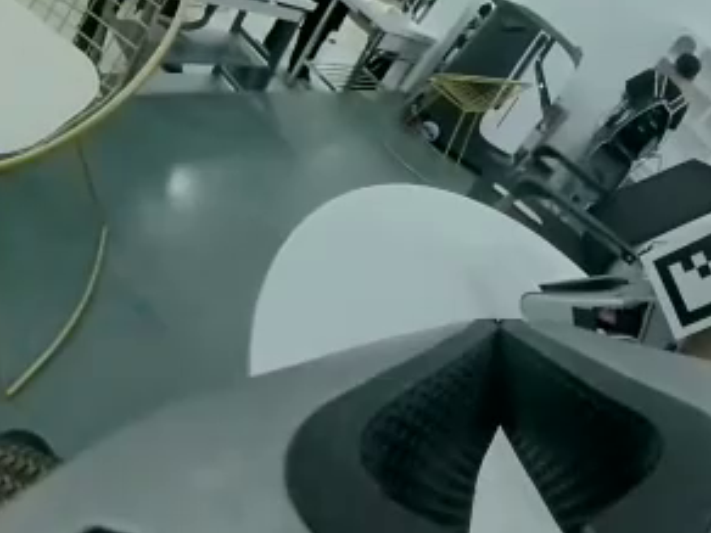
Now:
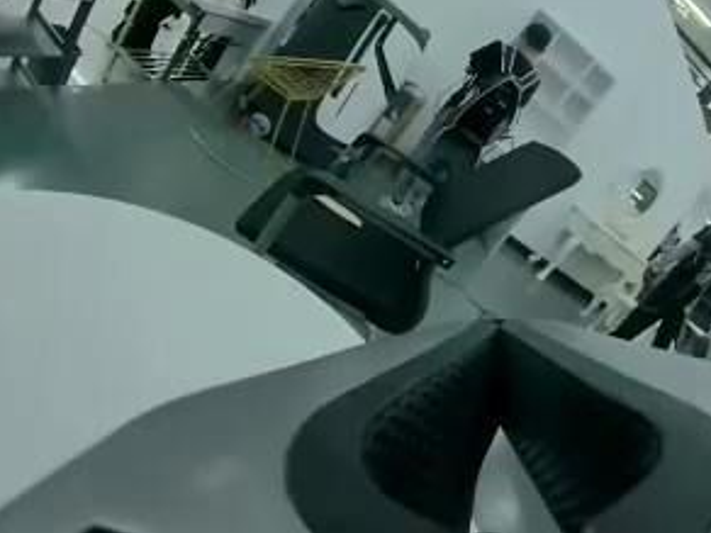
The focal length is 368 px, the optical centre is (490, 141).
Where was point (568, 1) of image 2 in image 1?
[710, 18]
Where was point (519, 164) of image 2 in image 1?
[680, 180]
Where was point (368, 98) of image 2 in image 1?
[527, 111]
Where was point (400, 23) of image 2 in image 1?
[558, 42]
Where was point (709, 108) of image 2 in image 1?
out of view
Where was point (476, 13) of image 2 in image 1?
[622, 33]
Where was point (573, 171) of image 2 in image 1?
out of view
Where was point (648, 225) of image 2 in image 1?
out of view
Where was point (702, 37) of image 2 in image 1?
out of view
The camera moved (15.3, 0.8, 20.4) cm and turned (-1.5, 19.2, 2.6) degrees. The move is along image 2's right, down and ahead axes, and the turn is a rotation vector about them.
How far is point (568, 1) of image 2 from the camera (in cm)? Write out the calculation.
Match in image 1: (710, 18)
Lens distortion: too large to triangulate
Depth by eye ≈ 323.0 cm
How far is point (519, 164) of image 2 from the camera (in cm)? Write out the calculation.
Match in image 1: (680, 180)
Lens distortion: too large to triangulate
Depth by eye ≈ 106.8 cm
